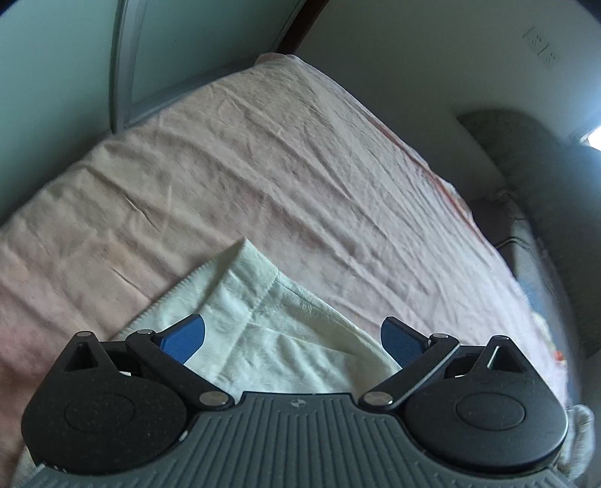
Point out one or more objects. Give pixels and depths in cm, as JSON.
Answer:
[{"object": "bed", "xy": [301, 169], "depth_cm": 25.8}, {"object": "wrinkled pale pink sheet", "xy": [210, 180], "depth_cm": 20.6}]

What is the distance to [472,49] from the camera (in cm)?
76.6

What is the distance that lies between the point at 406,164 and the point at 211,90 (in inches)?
10.93

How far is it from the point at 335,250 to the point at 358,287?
0.039 metres

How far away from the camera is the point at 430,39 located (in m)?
0.834

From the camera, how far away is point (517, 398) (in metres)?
0.052

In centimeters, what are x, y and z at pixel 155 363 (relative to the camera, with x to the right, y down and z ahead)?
(-4.4, 3.2, 7.5)

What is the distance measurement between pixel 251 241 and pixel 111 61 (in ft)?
1.925

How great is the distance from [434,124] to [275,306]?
1.274 m

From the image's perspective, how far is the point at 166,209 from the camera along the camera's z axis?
0.589 ft

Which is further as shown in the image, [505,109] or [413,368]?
[505,109]

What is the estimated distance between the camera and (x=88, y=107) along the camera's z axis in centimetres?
43.8

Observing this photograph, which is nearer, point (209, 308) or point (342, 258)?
point (209, 308)

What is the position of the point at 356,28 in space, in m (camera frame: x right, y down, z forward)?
(0.261, -1.048, 0.943)

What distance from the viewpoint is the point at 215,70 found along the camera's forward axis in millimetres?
798

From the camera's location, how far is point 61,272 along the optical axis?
12.8 cm

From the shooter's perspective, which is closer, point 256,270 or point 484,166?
point 256,270

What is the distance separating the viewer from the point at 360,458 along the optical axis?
4.5 cm
